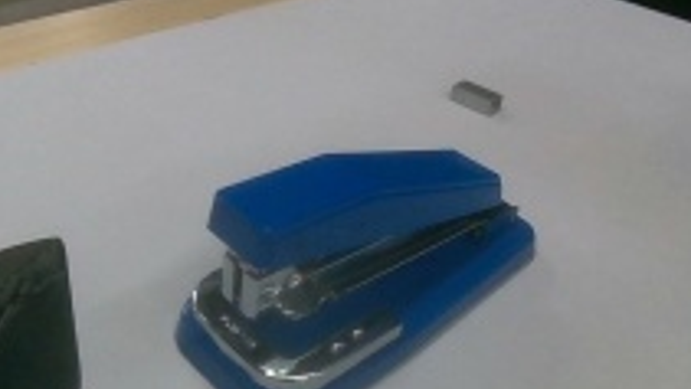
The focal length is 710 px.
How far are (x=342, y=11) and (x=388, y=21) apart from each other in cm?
3.2

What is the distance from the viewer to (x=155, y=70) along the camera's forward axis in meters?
0.372

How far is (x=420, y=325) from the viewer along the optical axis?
220 mm

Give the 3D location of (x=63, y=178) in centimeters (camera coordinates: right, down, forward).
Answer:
(-11.4, -0.7, 28.4)

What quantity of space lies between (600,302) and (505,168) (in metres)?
0.088

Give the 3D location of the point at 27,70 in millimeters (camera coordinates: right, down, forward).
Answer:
(-160, -63, 355)

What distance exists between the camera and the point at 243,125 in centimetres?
33.5

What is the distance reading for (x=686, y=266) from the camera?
0.282 metres

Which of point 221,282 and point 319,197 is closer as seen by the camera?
point 319,197

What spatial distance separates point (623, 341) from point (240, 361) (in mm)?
132

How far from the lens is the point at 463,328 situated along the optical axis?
0.238 meters

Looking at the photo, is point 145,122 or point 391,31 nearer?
point 145,122

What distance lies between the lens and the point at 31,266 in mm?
81

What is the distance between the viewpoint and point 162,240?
0.850 ft

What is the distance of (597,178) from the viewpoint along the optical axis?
33.1cm

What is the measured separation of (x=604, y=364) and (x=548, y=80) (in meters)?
0.223

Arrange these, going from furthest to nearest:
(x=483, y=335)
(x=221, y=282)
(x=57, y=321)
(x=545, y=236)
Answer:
(x=545, y=236)
(x=483, y=335)
(x=221, y=282)
(x=57, y=321)

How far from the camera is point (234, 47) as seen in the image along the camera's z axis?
0.406m

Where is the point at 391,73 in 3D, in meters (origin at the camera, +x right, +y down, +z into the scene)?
(0.025, -0.067, 0.402)

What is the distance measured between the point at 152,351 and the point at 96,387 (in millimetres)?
20

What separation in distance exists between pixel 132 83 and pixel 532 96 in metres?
0.212

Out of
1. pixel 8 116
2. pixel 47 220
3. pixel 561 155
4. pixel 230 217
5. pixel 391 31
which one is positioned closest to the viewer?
pixel 230 217

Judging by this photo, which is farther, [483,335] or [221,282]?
[483,335]
